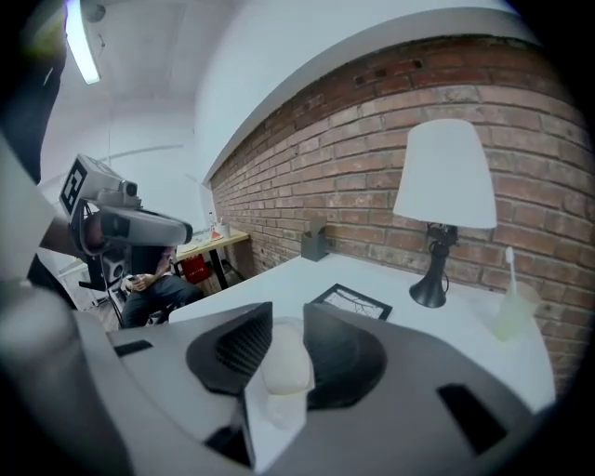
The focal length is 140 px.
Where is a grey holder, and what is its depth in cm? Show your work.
Position in the image: (315, 244)
Endpoints: (301, 238), (327, 240)
Size in pixels = √((327 - 301)² + (240 - 238)²) = 26 px
Actual size ≈ 10.0 cm
Distance = focal length · actual size / size in pixels = 140 · 10.0 / 26 = 53.8 cm
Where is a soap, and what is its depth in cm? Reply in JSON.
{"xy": [286, 364], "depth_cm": 18.1}
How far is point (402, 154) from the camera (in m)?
0.30
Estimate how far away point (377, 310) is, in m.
0.25
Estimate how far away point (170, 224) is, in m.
0.10
